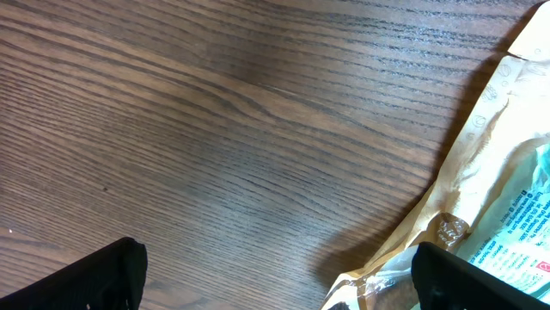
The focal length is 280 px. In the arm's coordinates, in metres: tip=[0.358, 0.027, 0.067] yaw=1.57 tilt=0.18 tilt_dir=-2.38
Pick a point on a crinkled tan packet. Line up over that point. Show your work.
Crinkled tan packet: at (507, 126)
Going straight down, the gripper lands at: (290, 173)
Error right in the picture ≈ 0.107 m
Error up in the picture ≈ 0.034 m
Picture right, in the arm's axes = (cos(yaw), sin(yaw)) = (cos(1.57), sin(1.57)) = (0.001, 1.000)
Picture up, in the arm's axes = (-sin(yaw), cos(yaw)) = (-1.000, 0.001)
Move = error right * picture right + error up * picture up = 0.107 * (0.001, 1.000) + 0.034 * (-1.000, 0.001) = (-0.034, 0.107) m
Target = tip + move = (0.358, 0.027) + (-0.034, 0.107) = (0.324, 0.134) m
Length of the move = sqrt((-0.034)^2 + 0.107^2) = 0.112 m
Already lined up (within 0.02 m)? 0.112 >= 0.02, so no
